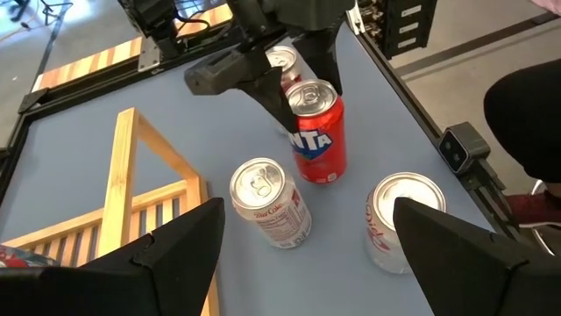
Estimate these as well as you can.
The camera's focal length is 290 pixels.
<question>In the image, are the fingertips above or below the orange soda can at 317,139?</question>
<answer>below</answer>
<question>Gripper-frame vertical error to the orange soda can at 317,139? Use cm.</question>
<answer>2.6 cm down</answer>
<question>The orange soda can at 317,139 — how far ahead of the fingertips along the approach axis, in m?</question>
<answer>~0.195 m</answer>
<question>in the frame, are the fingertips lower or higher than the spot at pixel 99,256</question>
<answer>higher</answer>
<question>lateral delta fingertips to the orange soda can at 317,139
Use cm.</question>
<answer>2.6 cm to the right</answer>
